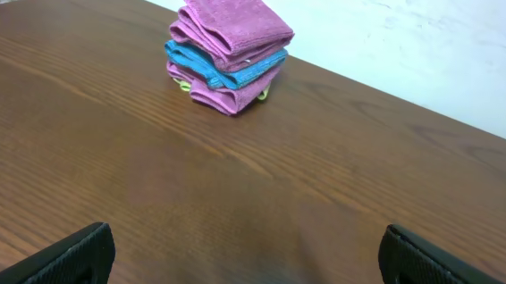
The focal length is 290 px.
### Follow the gripper's pointing line: does it get within 4.5 centimeters of the cloth @ [185, 54]? Return a boolean.
false

### How far is the cloth @ [185, 54] from where the picture was taken (cm)?
36.9

